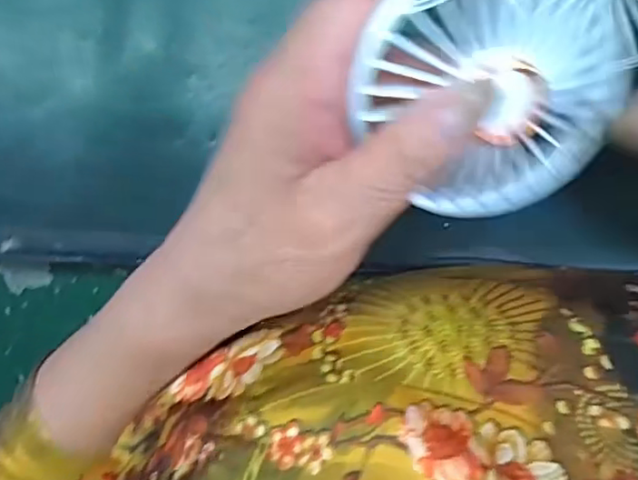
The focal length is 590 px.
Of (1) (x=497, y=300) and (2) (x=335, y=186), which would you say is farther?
(1) (x=497, y=300)

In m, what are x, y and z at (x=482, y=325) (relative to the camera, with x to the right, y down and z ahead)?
(0.058, 0.028, 0.209)

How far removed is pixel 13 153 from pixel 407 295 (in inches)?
7.96

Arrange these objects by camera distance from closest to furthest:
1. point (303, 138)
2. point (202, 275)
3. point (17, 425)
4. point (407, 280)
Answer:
point (303, 138)
point (202, 275)
point (407, 280)
point (17, 425)

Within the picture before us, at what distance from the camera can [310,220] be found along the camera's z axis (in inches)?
6.39

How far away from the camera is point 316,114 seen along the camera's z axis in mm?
161

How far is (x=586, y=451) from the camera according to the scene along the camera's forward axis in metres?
0.173

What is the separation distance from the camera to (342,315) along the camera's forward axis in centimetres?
22.0

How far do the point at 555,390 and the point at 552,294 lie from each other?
4.4cm

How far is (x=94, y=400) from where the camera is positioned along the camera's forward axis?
0.786 ft

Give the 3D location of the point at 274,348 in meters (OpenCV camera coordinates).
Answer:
(-0.014, 0.036, 0.217)

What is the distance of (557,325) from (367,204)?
9.1cm

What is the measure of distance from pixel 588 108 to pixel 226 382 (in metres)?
0.154

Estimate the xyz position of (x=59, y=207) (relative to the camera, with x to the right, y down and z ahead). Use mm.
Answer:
(-123, -18, 294)

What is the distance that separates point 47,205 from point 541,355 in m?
0.233

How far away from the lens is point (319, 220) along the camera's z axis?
162 millimetres

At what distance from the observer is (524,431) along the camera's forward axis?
18.0 cm

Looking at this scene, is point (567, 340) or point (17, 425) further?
point (17, 425)

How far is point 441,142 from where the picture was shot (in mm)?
161

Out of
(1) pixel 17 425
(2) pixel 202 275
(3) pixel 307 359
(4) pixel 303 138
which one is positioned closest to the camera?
(4) pixel 303 138

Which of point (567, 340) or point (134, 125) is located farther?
point (134, 125)

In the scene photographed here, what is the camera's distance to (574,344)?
199 millimetres

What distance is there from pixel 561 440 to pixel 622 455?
0.64 inches
